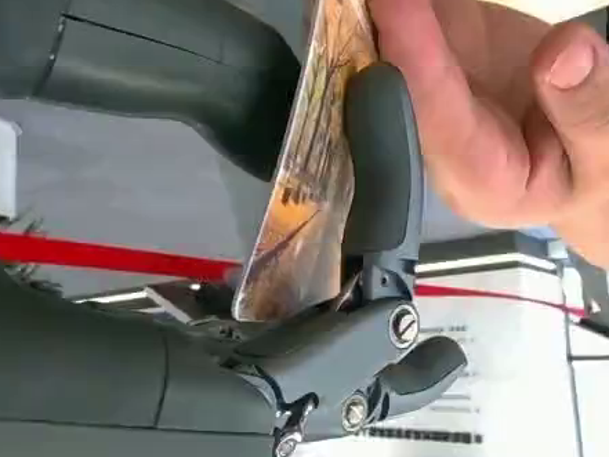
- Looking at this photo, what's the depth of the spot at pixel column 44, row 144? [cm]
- 304.6 centimeters.
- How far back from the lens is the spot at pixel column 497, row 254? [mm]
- 4936 millimeters.
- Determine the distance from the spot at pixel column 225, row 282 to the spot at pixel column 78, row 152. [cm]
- 210.9 centimeters.
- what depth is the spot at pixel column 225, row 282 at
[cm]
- 138.1 centimeters.
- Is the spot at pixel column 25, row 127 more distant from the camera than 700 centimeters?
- No.
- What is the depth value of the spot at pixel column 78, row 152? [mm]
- 3166 millimeters.
